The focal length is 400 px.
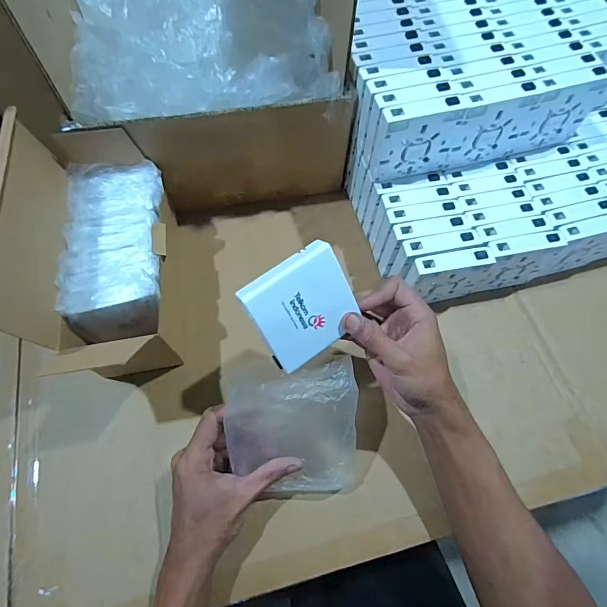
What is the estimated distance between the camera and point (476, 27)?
451mm

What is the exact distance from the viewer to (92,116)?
0.420 m

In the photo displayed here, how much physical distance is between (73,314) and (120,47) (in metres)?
0.261

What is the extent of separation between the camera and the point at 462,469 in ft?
1.141

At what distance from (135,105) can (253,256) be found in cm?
20.9

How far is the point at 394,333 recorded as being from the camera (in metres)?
0.389

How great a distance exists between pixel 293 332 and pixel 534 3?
489mm

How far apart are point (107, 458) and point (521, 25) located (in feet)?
2.160

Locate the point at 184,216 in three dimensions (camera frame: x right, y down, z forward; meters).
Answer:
(-0.159, -0.116, 0.533)

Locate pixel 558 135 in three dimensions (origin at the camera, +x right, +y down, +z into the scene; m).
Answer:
(0.303, -0.200, 0.478)

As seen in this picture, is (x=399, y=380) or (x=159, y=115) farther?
(x=159, y=115)

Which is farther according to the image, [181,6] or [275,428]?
[181,6]

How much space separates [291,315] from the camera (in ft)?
1.094

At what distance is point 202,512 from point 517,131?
0.506 m

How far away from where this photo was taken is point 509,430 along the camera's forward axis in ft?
1.485

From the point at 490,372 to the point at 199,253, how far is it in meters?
0.386

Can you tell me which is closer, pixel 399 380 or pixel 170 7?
pixel 399 380

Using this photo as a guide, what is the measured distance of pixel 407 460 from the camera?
42.8 centimetres

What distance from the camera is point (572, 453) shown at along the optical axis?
41.9cm

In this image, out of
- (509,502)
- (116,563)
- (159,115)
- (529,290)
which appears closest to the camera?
(509,502)

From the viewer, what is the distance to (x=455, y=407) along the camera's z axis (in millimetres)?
352

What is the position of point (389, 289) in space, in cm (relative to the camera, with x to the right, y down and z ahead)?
(7.9, -1.3, 36.7)

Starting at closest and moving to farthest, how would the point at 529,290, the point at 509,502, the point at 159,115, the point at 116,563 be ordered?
the point at 509,502 → the point at 116,563 → the point at 159,115 → the point at 529,290
